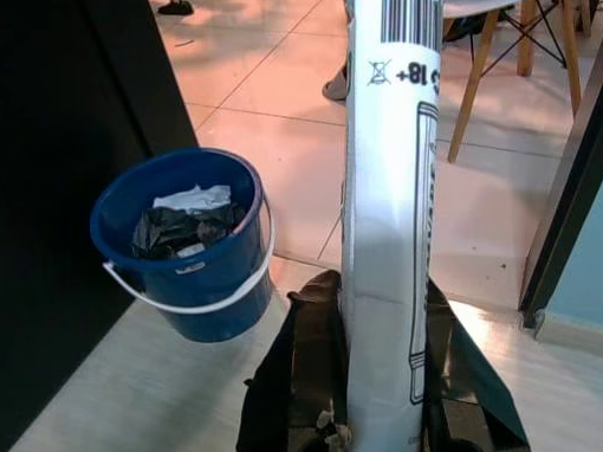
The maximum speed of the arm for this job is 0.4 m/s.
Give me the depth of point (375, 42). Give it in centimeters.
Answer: 6.7 cm.
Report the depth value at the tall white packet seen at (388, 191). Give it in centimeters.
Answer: 6.7 cm.
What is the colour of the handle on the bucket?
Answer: White
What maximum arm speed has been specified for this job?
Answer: The maximum arm speed specified for this job is 0.4 m/s.
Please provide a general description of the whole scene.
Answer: A white package with printed markings and a barcode stands out in the foreground, with dark gripper parts at the bottom of the view. To its left, a bucket containing black and white discarded material rests on the floor. Beyond them is an area of pale tiles with the legs of furniture visible near the top.
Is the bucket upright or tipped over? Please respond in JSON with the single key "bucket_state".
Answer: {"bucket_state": "upright"}
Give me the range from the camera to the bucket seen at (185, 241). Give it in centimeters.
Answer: 84.8 cm.
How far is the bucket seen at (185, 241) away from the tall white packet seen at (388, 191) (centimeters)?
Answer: 81.1 cm.
